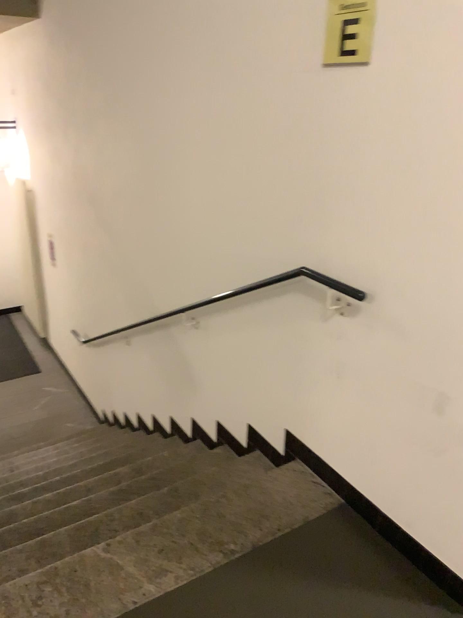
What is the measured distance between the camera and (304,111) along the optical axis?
188 centimetres

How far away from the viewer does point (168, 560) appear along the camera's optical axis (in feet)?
5.74

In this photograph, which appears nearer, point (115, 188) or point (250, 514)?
point (250, 514)

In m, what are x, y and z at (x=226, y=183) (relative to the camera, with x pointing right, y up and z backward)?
(-0.02, 0.56, -2.42)

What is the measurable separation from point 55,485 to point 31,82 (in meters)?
3.58

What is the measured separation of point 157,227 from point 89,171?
3.46ft

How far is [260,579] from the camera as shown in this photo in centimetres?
169

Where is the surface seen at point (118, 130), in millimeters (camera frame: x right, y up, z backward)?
(-769, 1175, -3510)

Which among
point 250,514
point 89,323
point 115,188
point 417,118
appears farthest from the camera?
point 89,323

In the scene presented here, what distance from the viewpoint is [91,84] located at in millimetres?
3641

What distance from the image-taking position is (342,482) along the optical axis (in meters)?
2.05

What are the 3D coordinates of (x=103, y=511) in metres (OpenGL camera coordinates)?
(-0.55, -0.90, -2.21)

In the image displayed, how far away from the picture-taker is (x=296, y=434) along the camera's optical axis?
7.41 feet

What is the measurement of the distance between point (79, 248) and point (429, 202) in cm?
326

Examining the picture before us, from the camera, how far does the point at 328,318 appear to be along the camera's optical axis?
197 cm

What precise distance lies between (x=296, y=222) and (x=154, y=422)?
2224 mm

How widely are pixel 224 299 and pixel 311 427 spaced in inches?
28.9

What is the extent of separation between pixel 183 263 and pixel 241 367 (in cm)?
74

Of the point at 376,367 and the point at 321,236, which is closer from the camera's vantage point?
the point at 376,367

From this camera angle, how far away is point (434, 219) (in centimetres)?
148

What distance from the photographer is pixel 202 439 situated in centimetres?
305

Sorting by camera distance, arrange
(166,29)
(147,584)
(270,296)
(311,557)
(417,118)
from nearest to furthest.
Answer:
(417,118), (147,584), (311,557), (270,296), (166,29)

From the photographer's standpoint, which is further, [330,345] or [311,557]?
[330,345]
